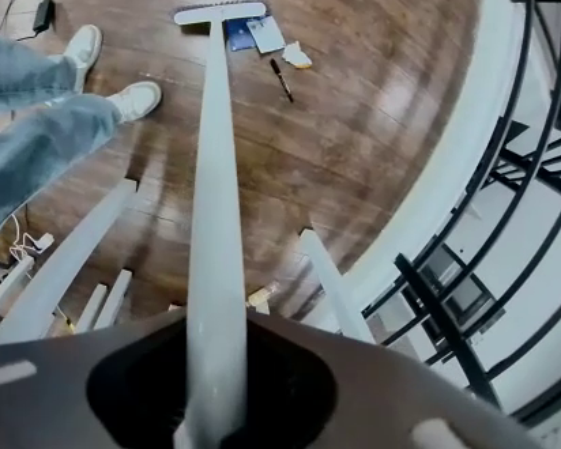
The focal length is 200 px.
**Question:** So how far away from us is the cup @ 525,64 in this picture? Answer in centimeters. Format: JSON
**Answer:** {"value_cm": null}

